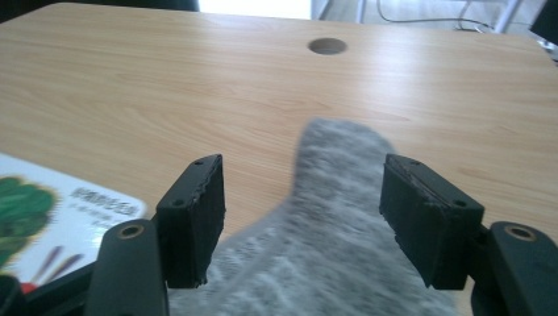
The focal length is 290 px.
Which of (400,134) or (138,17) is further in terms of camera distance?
(138,17)

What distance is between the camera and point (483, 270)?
0.065 m

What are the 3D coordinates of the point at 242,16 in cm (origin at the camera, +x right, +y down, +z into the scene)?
(-5.6, -22.7, 45.4)

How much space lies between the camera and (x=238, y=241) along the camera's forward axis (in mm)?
164

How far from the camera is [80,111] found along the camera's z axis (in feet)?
0.941

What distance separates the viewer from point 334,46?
1.189ft

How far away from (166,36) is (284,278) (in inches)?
15.45

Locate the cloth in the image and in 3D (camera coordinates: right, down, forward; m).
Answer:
(342, 198), at (0.042, 0.026, 0.186)

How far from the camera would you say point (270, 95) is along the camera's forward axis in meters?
0.291

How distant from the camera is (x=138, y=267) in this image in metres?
0.055

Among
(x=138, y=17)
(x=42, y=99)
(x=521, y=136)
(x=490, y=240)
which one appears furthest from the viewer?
(x=138, y=17)

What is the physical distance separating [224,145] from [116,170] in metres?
0.087

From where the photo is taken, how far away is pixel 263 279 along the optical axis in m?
0.145

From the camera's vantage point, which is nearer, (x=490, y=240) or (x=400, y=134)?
(x=490, y=240)

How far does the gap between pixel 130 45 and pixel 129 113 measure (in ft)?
0.564

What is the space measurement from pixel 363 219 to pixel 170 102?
0.221 meters

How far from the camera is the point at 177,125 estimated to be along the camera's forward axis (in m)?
0.263

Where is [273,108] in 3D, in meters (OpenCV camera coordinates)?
(-0.004, -0.048, 0.275)
